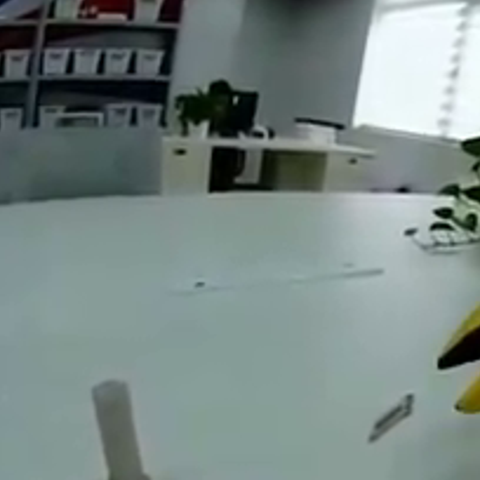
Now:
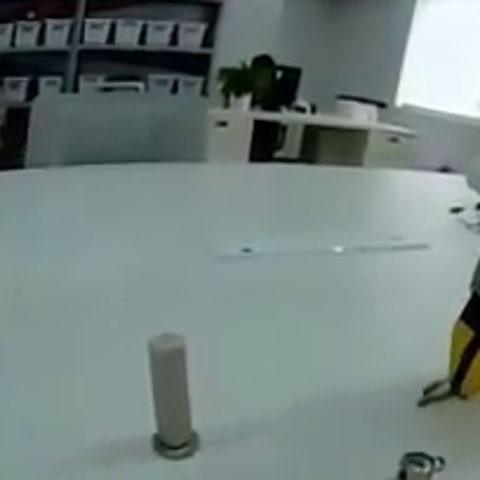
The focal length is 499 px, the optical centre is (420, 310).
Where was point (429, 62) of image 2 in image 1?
[385, 81]
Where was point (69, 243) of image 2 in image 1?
[25, 284]
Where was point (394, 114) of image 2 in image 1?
[351, 135]
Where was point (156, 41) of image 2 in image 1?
[114, 69]
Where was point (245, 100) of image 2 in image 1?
[203, 127]
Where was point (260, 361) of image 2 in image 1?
[211, 400]
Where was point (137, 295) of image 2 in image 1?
[92, 336]
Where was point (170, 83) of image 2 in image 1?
[129, 112]
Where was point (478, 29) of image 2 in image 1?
[433, 46]
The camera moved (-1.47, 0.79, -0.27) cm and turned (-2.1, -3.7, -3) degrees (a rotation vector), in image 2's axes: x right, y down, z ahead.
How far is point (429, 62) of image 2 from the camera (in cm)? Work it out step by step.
In image 1: (385, 81)
Lens distortion: too large to triangulate
Depth by eye ≈ 387.8 cm
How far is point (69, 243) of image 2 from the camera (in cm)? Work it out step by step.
In image 1: (25, 284)
Lens distortion: too large to triangulate
Depth by eye ≈ 46.0 cm
